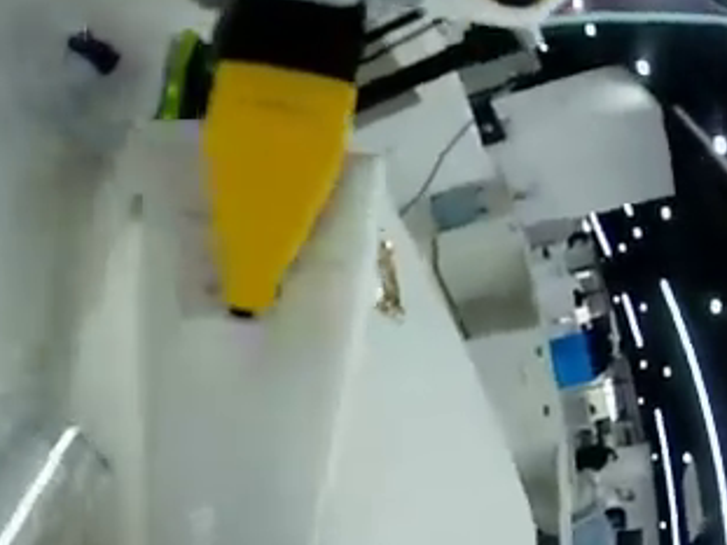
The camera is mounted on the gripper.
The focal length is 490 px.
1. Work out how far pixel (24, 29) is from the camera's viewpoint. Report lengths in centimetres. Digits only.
13
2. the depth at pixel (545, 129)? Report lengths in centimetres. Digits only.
421
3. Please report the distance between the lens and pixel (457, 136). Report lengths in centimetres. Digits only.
190
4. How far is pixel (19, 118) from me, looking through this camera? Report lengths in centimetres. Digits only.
12
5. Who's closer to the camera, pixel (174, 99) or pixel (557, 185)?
pixel (174, 99)
